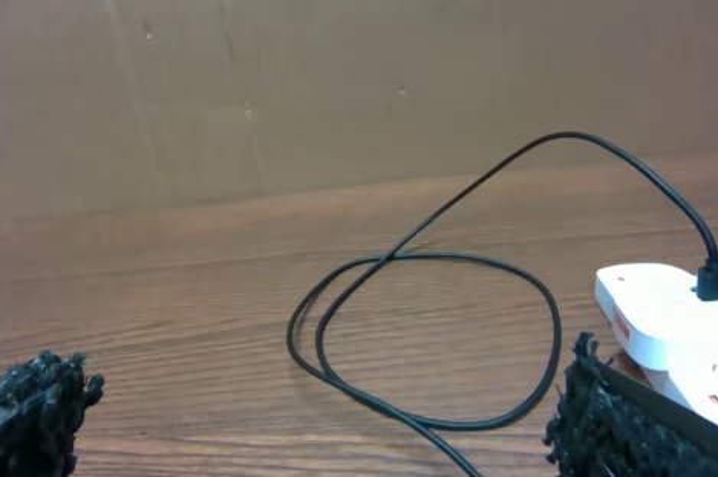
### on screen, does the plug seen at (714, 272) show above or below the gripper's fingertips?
above

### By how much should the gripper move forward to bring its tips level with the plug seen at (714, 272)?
~15.5 centimetres

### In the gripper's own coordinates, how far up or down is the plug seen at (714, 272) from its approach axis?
down by 7.5 centimetres

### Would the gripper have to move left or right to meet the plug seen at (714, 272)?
right

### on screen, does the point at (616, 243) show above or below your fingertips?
above

